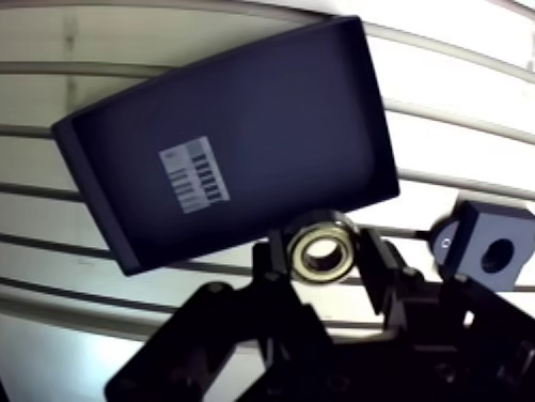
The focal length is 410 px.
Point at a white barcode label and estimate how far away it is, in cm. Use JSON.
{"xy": [187, 159], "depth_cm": 28.2}
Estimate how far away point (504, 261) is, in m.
0.306
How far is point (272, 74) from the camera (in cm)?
25.9
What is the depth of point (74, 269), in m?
0.329
